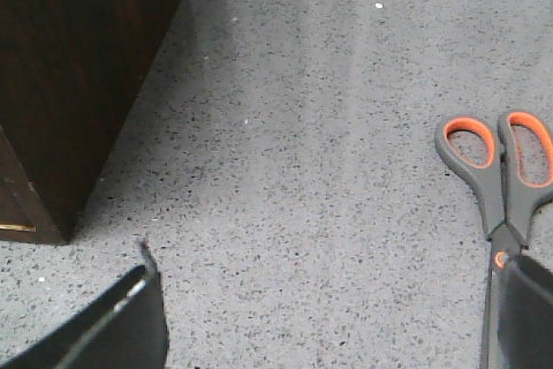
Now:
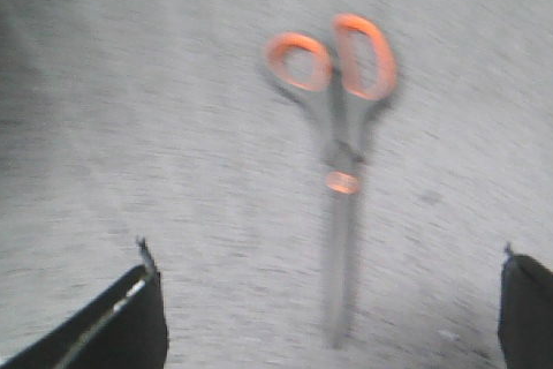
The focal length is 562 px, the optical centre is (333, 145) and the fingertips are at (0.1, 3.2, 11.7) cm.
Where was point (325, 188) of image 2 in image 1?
[486, 264]
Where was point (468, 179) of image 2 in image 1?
out of view
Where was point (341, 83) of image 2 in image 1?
[508, 170]
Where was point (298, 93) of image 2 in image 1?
[468, 171]
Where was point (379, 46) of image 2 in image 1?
[545, 143]
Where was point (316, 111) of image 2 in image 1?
[482, 191]
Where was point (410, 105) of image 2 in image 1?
out of view
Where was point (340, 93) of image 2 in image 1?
[506, 179]
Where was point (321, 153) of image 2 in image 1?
[486, 231]
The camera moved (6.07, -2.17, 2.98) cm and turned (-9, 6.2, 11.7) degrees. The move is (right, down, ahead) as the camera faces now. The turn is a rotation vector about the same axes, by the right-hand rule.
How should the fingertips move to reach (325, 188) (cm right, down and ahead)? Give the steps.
Same point in image 1: (486, 264)
Lens distortion: small
Corrected for the turn = (486, 264) rotated by (9, -6.2, -11.7) degrees = (432, 147)
Parallax in x = 432 - 325 = 107 px
Pixels from centre = 432 - 333 = 99 px
Depth = (focal length * move right - pixels from centre * move ahead) / parallax = (562 * 6.07 - 99 * 2.98) / 107 = (3411.34 - 295.02) / 107 = 3116.32 / 107 = 29.1 cm
Right of the camera = (x - centre x) * depth / focal length = (325 - 333) * 29.1 / 562 = -0.4 cm
Down from the camera = (y - centre y) * depth / focal length = (188 - 145) * 29.1 / 562 = 2.2 cm
Offset = (right, down, depth) - fingertips = (-0.4, 2.2, 29.1) - (0.1, 3.2, 11.7) = (-0.5, -1.0, 17.4) cm
Between the fingers? no
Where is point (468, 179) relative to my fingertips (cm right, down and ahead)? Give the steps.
Same point in image 1: out of view, so can't triangulate
Estimated depth: about 30.0 cm
Right of the camera = (x - centre x) * depth / focal length = (468 - 333) * 30.0 / 562 = 7.2 cm
Down from the camera = (y - centre y) * depth / focal length = (179 - 145) * 30.0 / 562 = 1.8 cm
Offset = (right, down, depth) - fingertips = (7.2, 1.8, 30.0) - (0.1, 3.2, 11.7) = (7.1, -1.4, 18.3) cm
Between the fingers? no
